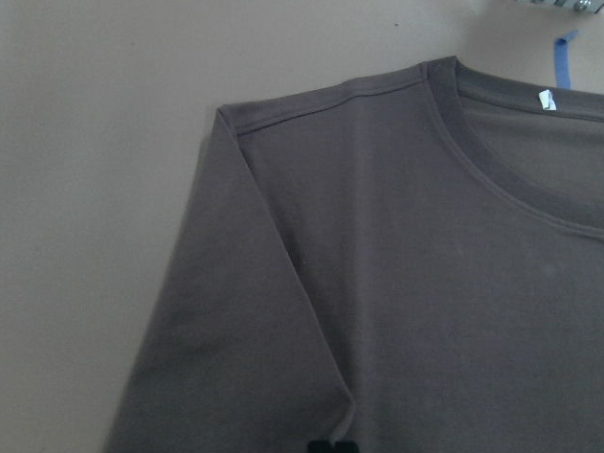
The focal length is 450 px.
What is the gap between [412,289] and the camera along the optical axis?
223mm

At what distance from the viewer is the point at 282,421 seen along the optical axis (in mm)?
195

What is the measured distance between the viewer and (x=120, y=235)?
221 mm

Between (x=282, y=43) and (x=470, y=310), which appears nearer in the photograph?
(x=470, y=310)

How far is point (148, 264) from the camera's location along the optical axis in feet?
0.712

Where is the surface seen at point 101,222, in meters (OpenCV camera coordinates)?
(-0.100, -0.002, 0.223)

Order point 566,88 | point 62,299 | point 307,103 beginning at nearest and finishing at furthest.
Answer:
point 62,299 → point 307,103 → point 566,88

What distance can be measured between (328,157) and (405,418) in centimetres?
13.7

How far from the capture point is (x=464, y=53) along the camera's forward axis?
285 millimetres

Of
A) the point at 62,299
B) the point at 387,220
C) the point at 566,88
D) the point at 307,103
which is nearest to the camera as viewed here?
the point at 62,299

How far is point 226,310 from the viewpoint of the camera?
0.212 metres

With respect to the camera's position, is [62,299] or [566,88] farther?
[566,88]

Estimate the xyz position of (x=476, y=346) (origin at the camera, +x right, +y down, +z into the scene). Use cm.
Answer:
(8.4, 5.8, 21.5)

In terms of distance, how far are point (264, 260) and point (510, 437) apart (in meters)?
0.140

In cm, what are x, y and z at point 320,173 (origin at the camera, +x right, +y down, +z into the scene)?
(1.0, -2.9, 24.4)

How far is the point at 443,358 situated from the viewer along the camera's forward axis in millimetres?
211

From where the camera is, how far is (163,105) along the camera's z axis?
0.823ft

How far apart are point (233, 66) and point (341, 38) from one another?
0.071 metres

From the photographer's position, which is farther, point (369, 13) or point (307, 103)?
point (369, 13)

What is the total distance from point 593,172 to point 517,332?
113mm

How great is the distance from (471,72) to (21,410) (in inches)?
11.79

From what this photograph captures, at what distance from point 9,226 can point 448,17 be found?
0.288 m

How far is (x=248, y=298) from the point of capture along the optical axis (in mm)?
215
